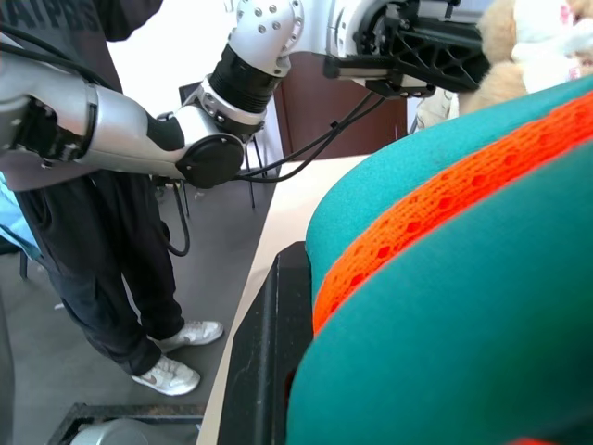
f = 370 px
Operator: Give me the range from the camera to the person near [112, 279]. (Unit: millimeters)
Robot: 892 mm.
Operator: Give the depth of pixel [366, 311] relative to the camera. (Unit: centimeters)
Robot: 5.5 cm.
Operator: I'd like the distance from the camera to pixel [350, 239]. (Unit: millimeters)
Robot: 69 mm.
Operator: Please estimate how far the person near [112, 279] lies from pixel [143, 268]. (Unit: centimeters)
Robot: 8.2 cm.
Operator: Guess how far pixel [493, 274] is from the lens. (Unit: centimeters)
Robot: 4.9 cm.
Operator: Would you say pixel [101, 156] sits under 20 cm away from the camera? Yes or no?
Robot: No.
